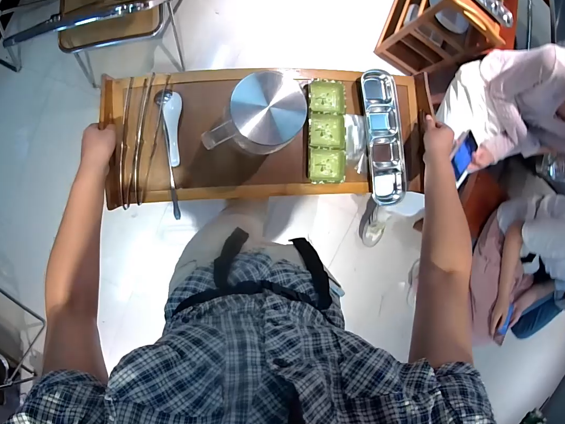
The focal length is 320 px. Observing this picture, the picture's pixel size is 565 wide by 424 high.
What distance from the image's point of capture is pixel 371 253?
162.7 cm

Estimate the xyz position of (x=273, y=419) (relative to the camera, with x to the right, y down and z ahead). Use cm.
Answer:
(-0.1, 14.3, 19.1)

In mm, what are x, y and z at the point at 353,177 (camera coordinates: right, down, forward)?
(144, -69, 641)

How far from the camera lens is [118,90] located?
1.761ft

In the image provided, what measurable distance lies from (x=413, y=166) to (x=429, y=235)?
253 millimetres

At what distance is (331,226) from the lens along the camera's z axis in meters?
1.52

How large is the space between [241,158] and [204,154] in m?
0.07

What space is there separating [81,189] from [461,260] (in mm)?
546

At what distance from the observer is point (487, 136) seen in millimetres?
965

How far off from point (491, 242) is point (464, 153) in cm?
41.9

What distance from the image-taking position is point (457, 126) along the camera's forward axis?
90.8cm

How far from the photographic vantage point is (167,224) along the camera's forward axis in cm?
146.8

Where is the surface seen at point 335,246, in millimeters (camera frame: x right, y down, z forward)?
(262, 168, 1558)

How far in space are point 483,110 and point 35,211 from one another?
211.2 centimetres

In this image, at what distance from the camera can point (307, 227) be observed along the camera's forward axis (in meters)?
1.50

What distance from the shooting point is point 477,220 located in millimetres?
1097

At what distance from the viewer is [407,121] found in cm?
65.5
